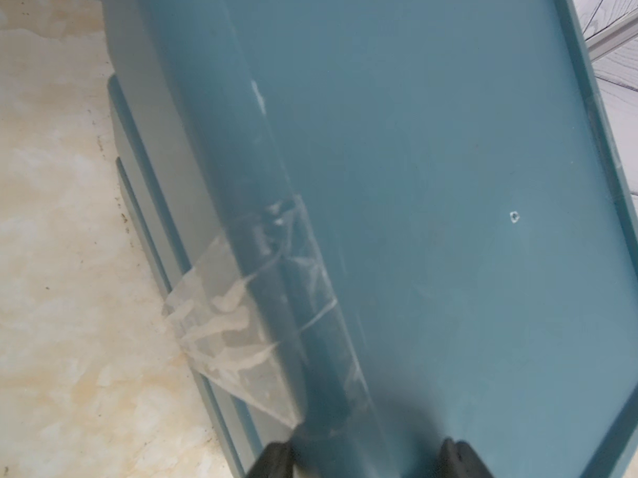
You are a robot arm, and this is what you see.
| farther of the spot at pixel <80, 391> and the spot at pixel <294, 336> | The spot at pixel <80, 391> |
| the spot at pixel <132, 349>/the spot at pixel <227, 45> farther from lens | The spot at pixel <132, 349> |
| 3D dist the spot at pixel <227, 45> to the spot at pixel <451, 443> | 10.2 centimeters |
| distance the spot at pixel <469, 423> to the spot at pixel <132, 349> | 23.1 centimeters |
